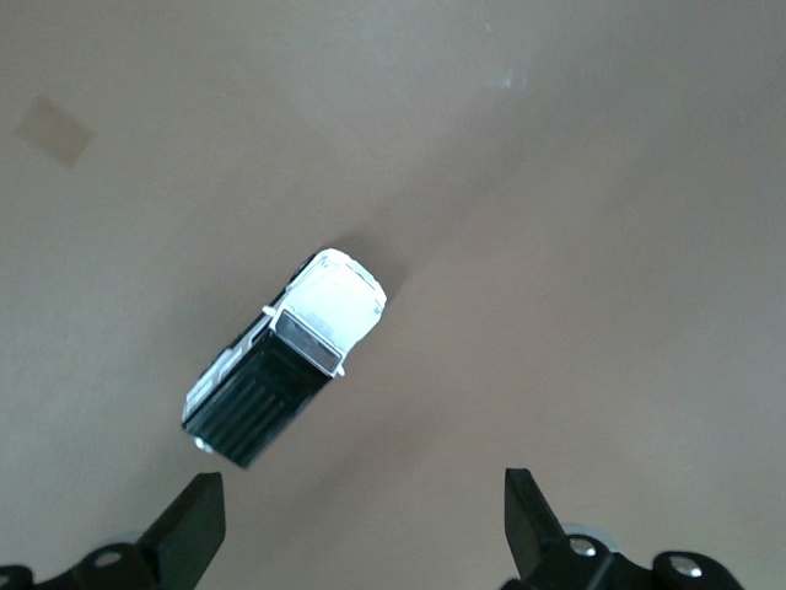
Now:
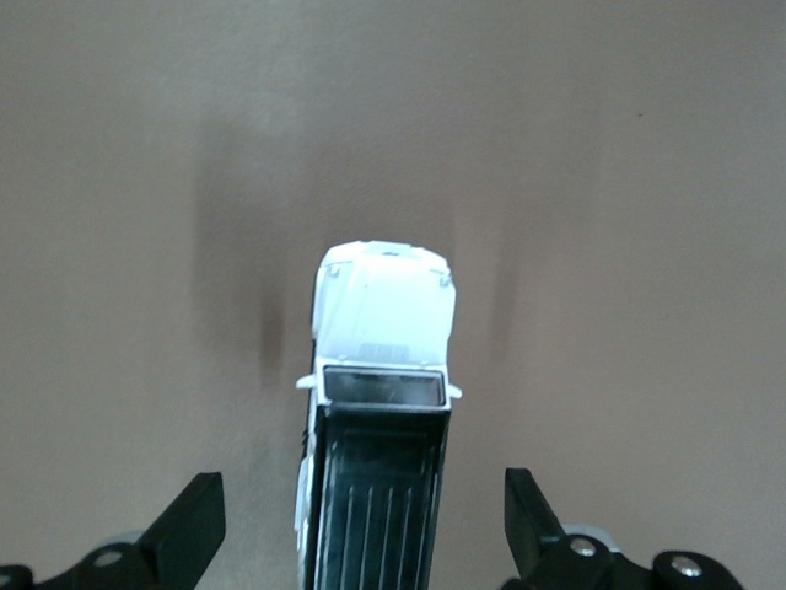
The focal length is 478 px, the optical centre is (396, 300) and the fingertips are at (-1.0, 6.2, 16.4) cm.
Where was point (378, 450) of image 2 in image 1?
[282, 371]
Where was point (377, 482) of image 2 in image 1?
[269, 387]
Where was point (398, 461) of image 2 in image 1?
[287, 384]
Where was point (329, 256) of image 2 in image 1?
[327, 252]
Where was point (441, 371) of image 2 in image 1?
[342, 355]
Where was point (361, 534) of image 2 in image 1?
[240, 408]
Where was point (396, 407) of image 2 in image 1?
[307, 356]
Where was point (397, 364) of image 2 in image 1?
[322, 335]
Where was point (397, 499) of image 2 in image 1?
[272, 403]
